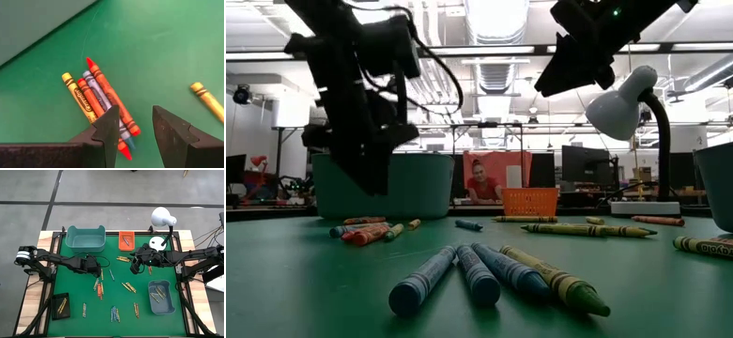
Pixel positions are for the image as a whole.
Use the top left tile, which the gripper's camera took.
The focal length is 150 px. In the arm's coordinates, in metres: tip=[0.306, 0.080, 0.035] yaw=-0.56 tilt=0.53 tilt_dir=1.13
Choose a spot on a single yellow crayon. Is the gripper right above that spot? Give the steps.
Single yellow crayon: pixel (222, 112)
Spot straight below the gripper: (136, 112)
Gap right in the picture ≈ 0.079 m
Gap up in the picture ≈ -0.001 m
Picture right, in the arm's axes = (cos(yaw), sin(yaw)) = (cos(-0.56), sin(-0.56)) = (0.847, -0.531)
Picture up, in the arm's axes = (-sin(yaw), cos(yaw)) = (0.531, 0.847)
Move = gap right × picture right + gap up × picture up = 0.079 × (0.847, -0.531) + (-0.001) × (0.531, 0.847) = (0.066, -0.043) m
Target = tip + move = (0.306, 0.080) + (0.066, -0.043) = (0.372, 0.037) m
Length of the move = √(0.066² + (-0.043)²) = 0.079 m
Lined up (within 0.02 m)? 0.079 ≥ 0.02, so no
